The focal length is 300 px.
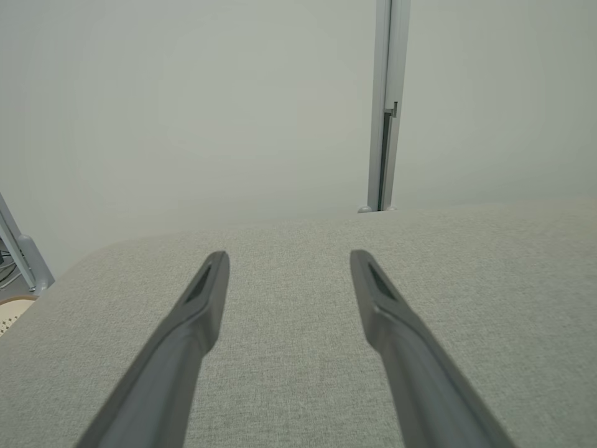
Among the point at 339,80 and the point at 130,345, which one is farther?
the point at 339,80

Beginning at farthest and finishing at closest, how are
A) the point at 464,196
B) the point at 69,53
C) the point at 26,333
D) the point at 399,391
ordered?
1. the point at 464,196
2. the point at 69,53
3. the point at 26,333
4. the point at 399,391

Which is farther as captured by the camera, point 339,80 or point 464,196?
point 464,196

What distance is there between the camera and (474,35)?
0.66 metres

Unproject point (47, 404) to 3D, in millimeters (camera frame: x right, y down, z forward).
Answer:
(-204, 146, 230)

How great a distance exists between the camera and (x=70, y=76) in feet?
2.24

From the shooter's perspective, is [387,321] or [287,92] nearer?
[387,321]

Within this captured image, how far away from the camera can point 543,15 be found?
0.64 m

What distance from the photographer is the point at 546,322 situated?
10.29 inches

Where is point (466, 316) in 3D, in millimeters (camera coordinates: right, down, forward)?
(156, 86, 275)

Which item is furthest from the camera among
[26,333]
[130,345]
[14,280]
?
[14,280]

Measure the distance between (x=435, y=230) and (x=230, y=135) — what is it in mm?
538

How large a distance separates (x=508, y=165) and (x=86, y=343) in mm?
951

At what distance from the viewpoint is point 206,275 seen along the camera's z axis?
0.299ft

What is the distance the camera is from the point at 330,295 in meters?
0.32

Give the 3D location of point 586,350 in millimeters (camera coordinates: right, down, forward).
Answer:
(239, 105, 235)

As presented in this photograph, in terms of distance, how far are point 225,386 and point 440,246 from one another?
301 millimetres

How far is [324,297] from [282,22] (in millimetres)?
620

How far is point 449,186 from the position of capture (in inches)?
32.09

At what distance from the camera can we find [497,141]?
0.76 metres

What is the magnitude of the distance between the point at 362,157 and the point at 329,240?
43.2 cm

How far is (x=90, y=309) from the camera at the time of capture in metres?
0.34

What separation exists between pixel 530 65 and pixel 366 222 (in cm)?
59.9
